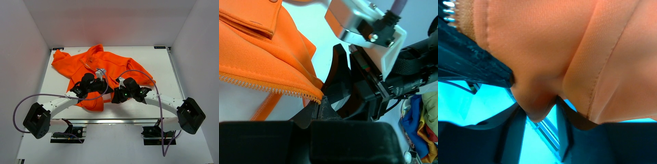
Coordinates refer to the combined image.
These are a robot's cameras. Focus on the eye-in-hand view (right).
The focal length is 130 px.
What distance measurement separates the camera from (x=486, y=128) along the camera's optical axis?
0.190 ft

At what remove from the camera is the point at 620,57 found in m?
0.08

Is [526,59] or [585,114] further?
[585,114]

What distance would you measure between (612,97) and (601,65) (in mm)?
37

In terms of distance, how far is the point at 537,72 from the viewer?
7.7 cm

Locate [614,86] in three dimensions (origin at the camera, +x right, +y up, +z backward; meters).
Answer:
(0.049, -0.002, -0.098)

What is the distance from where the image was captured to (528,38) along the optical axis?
0.07 metres

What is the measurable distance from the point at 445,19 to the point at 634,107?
134 mm

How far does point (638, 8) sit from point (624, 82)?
5.0 cm

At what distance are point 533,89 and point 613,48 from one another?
54 mm

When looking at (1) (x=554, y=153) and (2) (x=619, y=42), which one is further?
(1) (x=554, y=153)

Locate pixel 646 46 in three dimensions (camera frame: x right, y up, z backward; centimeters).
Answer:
(5.8, 2.2, -7.8)

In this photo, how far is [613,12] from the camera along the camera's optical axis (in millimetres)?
63

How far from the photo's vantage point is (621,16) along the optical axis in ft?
0.21

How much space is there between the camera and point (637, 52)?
8.0 cm

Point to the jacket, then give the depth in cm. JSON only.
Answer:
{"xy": [550, 41], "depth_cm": 6.7}

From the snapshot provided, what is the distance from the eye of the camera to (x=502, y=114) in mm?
92

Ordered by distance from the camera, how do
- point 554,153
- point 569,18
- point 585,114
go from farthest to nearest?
point 554,153 → point 585,114 → point 569,18
